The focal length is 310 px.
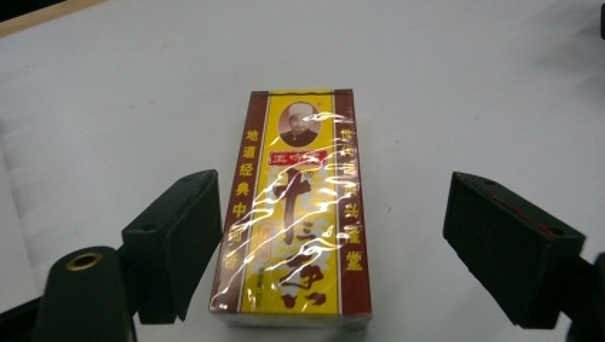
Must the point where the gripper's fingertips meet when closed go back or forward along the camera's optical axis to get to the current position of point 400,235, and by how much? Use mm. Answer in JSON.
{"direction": "forward", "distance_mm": 34}

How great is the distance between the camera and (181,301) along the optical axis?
0.07 m

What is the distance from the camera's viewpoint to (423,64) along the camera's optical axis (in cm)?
22.1

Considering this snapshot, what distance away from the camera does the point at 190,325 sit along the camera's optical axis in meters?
0.13

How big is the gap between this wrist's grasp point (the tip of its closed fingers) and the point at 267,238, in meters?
0.03

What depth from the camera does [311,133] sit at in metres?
0.16

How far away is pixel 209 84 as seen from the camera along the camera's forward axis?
0.22m

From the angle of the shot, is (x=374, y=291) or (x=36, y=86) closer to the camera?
(x=374, y=291)

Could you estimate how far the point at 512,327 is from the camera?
12.2 cm

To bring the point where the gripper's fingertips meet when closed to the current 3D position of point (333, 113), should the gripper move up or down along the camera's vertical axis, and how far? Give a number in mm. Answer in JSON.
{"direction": "up", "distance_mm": 38}

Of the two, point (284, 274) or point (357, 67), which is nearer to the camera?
point (284, 274)

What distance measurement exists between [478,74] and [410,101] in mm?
57

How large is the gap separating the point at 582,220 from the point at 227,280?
0.17m

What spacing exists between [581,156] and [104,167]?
27.0 cm

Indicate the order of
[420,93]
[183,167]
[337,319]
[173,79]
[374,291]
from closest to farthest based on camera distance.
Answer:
[337,319], [374,291], [183,167], [420,93], [173,79]

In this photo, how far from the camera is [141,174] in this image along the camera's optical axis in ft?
0.58

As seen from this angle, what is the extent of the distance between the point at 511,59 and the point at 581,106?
5.5cm

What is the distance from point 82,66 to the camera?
0.801 feet

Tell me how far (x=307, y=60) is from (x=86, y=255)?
0.20 meters

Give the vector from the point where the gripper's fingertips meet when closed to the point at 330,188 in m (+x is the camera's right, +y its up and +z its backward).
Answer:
(0.003, 0.000, -0.023)

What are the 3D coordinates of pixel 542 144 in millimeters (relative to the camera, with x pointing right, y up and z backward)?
(136, 15, -173)

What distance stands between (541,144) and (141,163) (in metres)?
0.23

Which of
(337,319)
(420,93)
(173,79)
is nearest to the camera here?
(337,319)

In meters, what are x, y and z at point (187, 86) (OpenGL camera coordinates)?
(-0.083, 0.061, -0.222)

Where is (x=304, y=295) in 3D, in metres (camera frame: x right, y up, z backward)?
(0.001, -0.045, -0.111)

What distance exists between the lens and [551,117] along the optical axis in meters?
0.18

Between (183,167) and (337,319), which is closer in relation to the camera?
(337,319)
